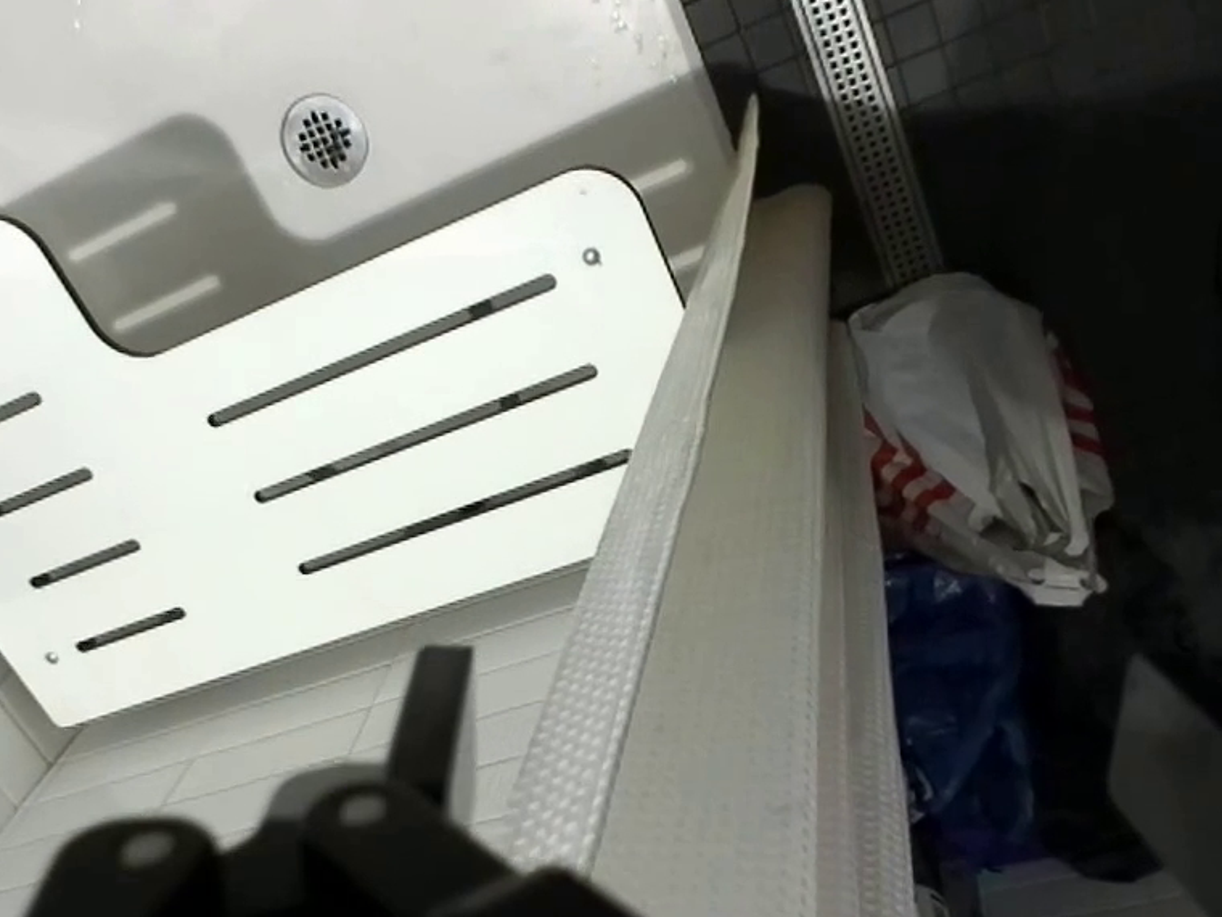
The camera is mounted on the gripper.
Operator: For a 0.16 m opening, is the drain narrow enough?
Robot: Yes.
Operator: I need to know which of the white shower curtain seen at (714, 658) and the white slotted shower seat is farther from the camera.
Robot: The white slotted shower seat.
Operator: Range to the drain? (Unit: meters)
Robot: Roughly 1.55 m.
